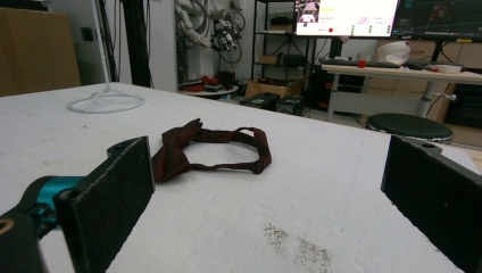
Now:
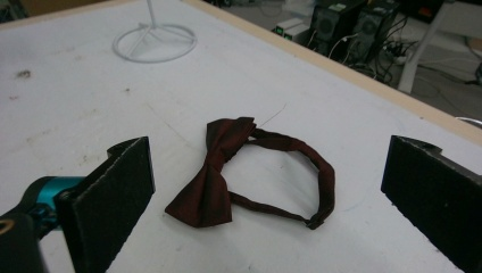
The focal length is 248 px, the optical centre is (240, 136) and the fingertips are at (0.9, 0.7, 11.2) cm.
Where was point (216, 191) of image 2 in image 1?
[176, 153]
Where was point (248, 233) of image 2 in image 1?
[207, 182]
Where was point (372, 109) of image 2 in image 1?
[291, 121]
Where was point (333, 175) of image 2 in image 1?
[264, 135]
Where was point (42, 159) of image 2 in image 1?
out of view
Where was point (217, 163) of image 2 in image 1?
[175, 143]
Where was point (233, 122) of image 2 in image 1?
[183, 127]
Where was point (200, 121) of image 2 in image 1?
[155, 136]
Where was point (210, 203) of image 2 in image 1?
[172, 161]
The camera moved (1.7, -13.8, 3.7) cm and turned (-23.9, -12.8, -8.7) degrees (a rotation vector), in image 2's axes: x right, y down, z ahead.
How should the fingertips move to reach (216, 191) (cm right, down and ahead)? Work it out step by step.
In image 1: (176, 153)
Lens distortion: small
Without the rotation = (176, 153) rotated by (23.9, 12.8, 8.7) degrees = (237, 41)
Disparity in y = 41 − 191 = -150 px
Pixels from centre = 41 − 136 = -95 px
Depth = (focal length × move down − pixels from centre × move ahead) / disparity = (248 × (-13.8) − (-95) × 3.7) / (-150) = (-3422.4 − (-351.5)) / (-150) = -3070.9 / (-150) = 20.5 cm
Right of the camera = (x − centre x) × depth / focal length = (216 − 240) × 20.5 / 248 = -2.0 cm
Down from the camera = (y − centre y) × depth / focal length = (191 − 136) × 20.5 / 248 = 4.5 cm
From the fingertips = (right, down, depth) − fingertips = (-2.0, 4.5, 20.5) − (0.9, 0.7, 11.2) = (-2.9, 3.8, 9.3) cm
Between the fingers? no
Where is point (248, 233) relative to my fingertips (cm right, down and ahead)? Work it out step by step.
In image 1: (207, 182)
Lens distortion: small
Without the rotation = (207, 182) rotated by (23.9, 12.8, 8.7) degrees = (265, 76)
Disparity in y = 76 − 233 = -157 px
Pixels from centre = 76 − 136 = -60 px
Depth = (focal length × move down − pixels from centre × move ahead) / disparity = (248 × (-13.8) − (-60) × 3.7) / (-157) = (-3422.4 − (-222)) / (-157) = -3200.4 / (-157) = 20.4 cm
Right of the camera = (x − centre x) × depth / focal length = (248 − 240) × 20.4 / 248 = 0.7 cm
Down from the camera = (y − centre y) × depth / focal length = (233 − 136) × 20.4 / 248 = 8.0 cm
From the fingertips = (right, down, depth) − fingertips = (0.7, 8.0, 20.4) − (0.9, 0.7, 11.2) = (-0.2, 7.3, 9.2) cm
Between the fingers? no
